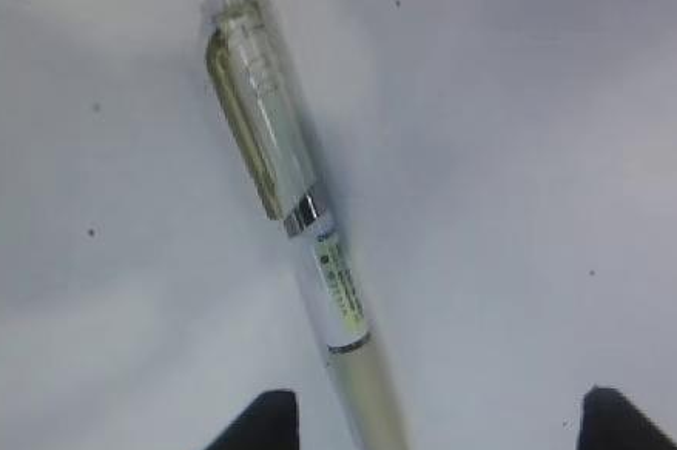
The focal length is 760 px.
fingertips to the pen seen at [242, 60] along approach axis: 2.7 inches.
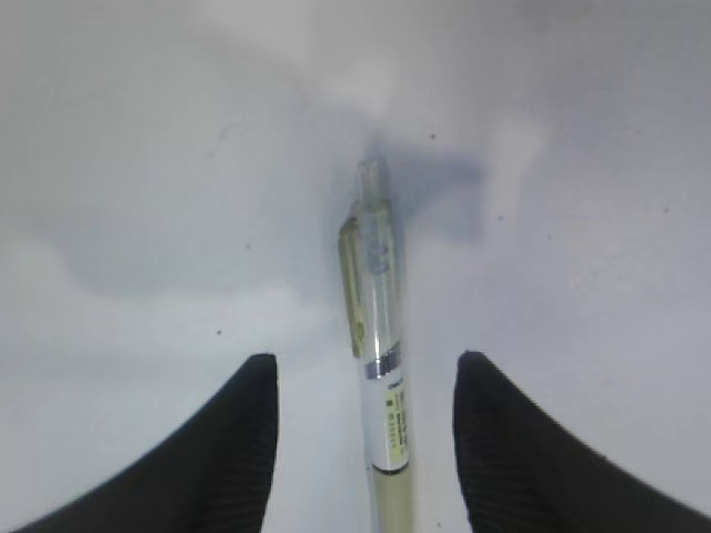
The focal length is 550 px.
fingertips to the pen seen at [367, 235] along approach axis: 1.4 inches.
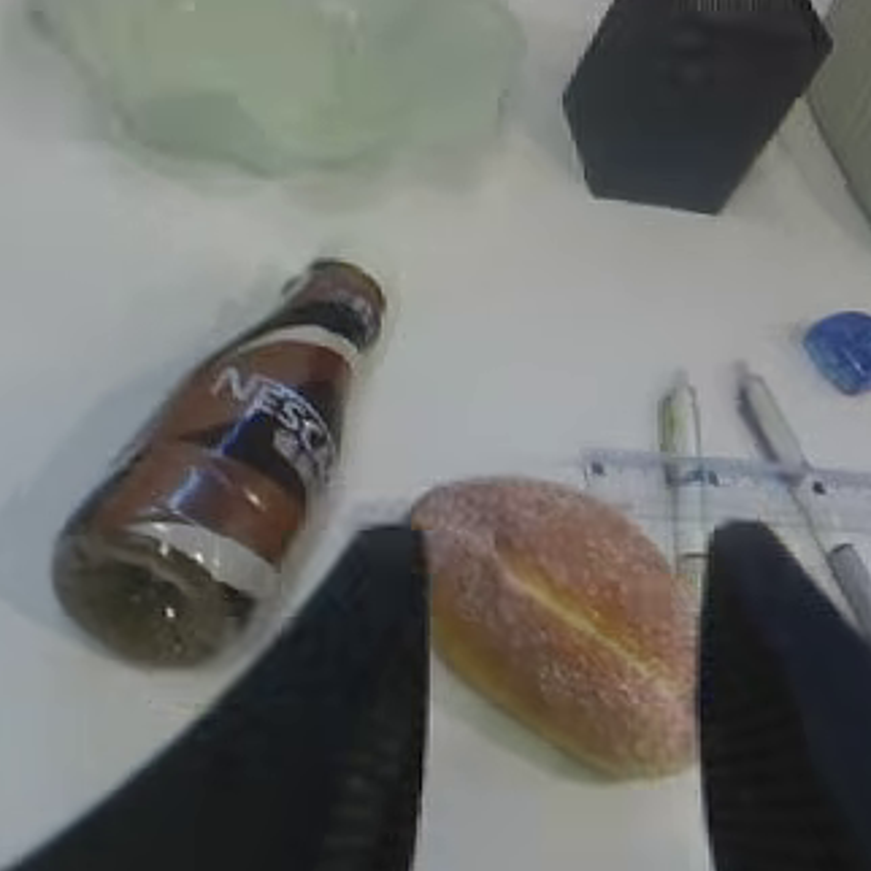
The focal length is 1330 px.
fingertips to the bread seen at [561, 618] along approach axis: 8.9 inches.
